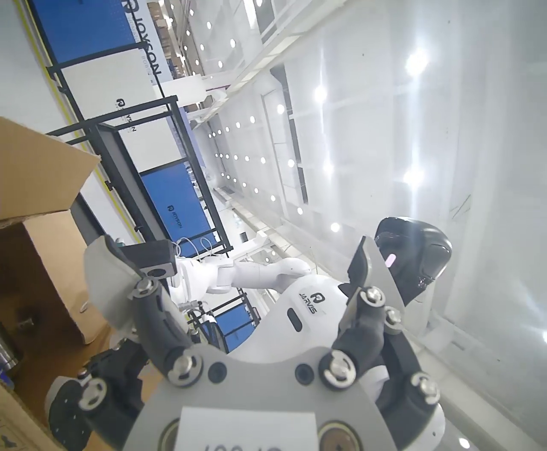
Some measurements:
distance from camera to the spot at 177,181 (m)?
Answer: 2.9
dist the spot at 376,279 to the spot at 177,181 (m)?
Answer: 3.1
I'd like the distance from the camera to the spot at 64,44. Answer in m.
Answer: 1.9
does the spot at 376,279 sit closer to the lens than the spot at 245,181 does
Answer: yes
Depth-wise, which is further back, the spot at 472,270 or the spot at 270,135?
Answer: spot at 270,135
Range to the spot at 374,60 (m)?
Answer: 3.7
